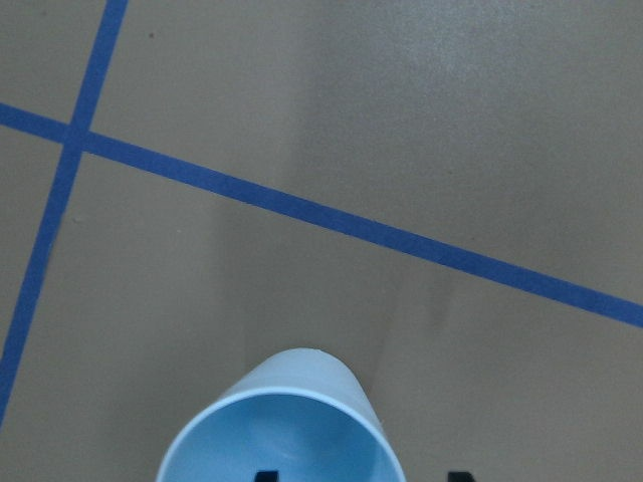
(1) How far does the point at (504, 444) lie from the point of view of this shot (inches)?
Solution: 8.5 in, roughly.
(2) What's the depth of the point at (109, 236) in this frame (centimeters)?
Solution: Approximately 22.0 cm.
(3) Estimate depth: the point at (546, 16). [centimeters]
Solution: Approximately 20.7 cm.
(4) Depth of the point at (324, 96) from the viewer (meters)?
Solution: Its depth is about 0.212 m.
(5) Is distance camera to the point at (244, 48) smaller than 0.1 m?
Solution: No
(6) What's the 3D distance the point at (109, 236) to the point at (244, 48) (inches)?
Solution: I'd say 4.3 in.
